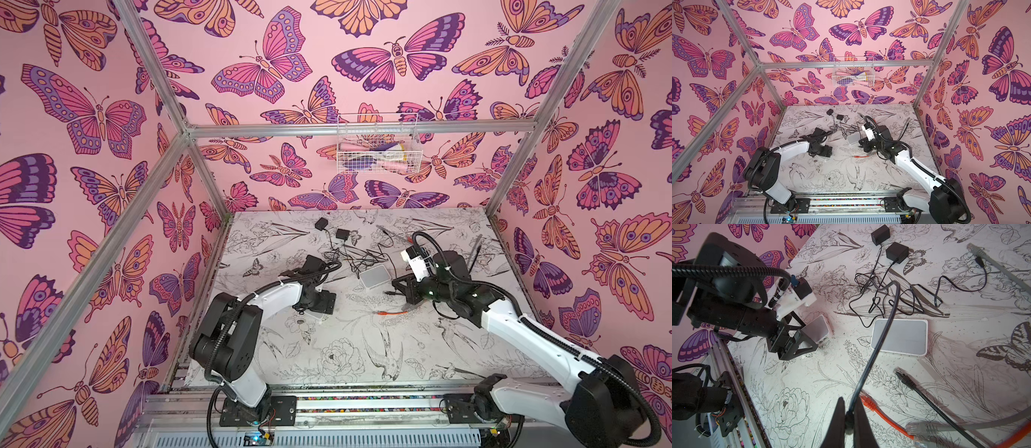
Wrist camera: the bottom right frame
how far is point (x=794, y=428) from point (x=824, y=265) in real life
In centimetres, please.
48.1
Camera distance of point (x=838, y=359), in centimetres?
30.8
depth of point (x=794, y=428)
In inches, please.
11.2
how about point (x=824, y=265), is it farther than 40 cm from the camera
Yes.
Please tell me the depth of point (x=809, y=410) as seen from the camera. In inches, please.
11.2
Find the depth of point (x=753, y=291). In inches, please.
7.6
